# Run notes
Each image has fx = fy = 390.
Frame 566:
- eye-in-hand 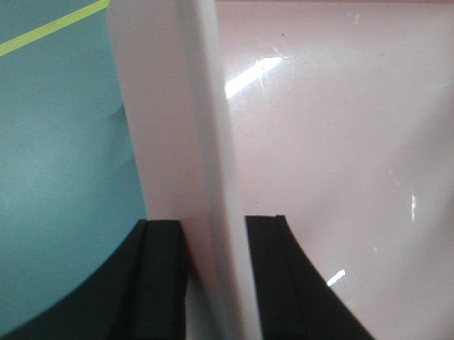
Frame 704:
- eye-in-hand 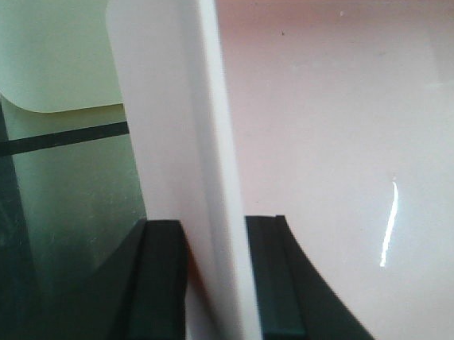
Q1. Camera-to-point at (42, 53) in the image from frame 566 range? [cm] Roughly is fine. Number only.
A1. 130

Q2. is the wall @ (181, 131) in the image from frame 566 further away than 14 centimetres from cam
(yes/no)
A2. no

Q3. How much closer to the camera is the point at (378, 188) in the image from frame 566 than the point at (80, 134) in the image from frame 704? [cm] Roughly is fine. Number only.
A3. 13

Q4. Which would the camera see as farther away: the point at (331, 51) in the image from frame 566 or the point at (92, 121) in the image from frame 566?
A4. point at (92, 121) in the image from frame 566

